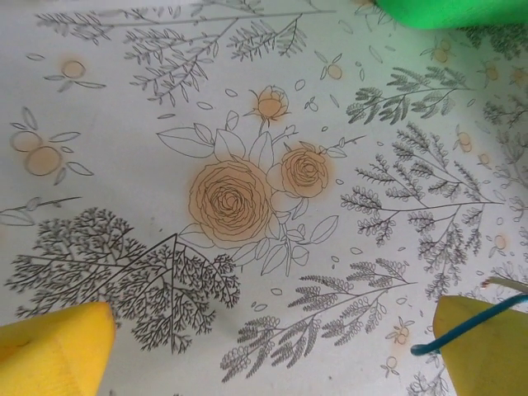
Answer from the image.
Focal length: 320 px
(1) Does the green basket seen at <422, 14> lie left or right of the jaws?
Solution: With the gripper as reference, the green basket seen at <422, 14> sits to the right.
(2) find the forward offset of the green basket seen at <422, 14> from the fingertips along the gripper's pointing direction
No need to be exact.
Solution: In the gripper's forward direction, the gap from the tips to the green basket seen at <422, 14> measures 15 centimeters.
